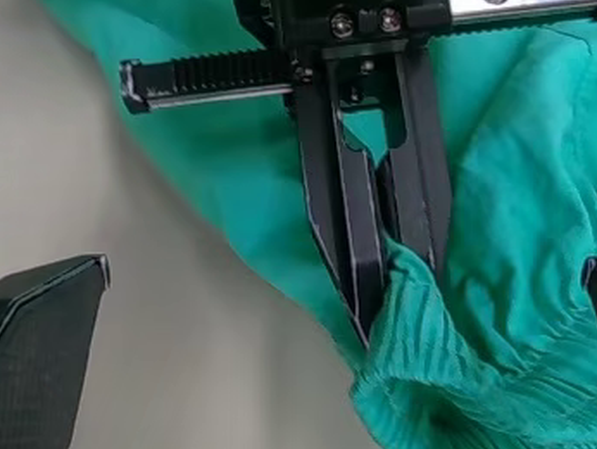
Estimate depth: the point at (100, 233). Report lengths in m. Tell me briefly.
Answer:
The point at (100, 233) is at a depth of 0.237 m.
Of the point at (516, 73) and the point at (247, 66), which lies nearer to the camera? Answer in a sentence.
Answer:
Between the point at (516, 73) and the point at (247, 66), the lens is nearest to the point at (247, 66).
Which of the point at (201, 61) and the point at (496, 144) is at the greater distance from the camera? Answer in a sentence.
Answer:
From the camera's viewpoint, the farther of the point at (201, 61) and the point at (496, 144) is the point at (496, 144).
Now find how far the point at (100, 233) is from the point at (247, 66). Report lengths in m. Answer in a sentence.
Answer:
The 3D distance between the point at (247, 66) and the point at (100, 233) comes to 0.095 m.
